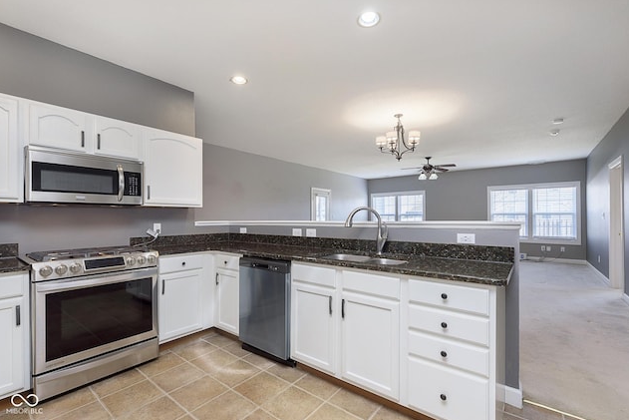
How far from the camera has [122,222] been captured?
2812mm

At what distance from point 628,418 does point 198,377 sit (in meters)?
2.80

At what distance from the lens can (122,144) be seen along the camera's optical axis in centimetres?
258

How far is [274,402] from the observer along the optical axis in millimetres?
1956

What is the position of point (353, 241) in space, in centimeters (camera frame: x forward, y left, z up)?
(269, -35, -29)

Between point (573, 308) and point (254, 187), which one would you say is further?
point (254, 187)

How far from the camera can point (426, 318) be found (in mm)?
1700

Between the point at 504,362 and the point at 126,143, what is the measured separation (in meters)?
3.33

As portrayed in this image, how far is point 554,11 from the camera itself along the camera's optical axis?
1995mm

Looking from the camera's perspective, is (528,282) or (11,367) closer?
(11,367)

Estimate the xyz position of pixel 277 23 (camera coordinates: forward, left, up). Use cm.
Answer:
(214, 26, 134)

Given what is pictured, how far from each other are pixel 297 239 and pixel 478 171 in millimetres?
7544

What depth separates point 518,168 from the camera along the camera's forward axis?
8038 millimetres

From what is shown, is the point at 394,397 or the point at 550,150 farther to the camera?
the point at 550,150

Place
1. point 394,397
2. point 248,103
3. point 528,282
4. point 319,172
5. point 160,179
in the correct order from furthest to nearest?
point 319,172
point 528,282
point 248,103
point 160,179
point 394,397

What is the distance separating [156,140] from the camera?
9.20ft

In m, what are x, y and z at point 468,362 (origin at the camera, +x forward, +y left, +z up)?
(1.56, -0.80, -0.80)

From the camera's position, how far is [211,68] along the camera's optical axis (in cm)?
279

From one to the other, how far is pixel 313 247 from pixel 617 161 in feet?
16.1

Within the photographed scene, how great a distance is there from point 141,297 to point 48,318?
1.86 feet

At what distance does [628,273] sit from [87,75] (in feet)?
21.8

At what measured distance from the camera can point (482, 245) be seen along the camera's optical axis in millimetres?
2075

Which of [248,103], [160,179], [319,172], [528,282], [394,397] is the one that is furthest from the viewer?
[319,172]
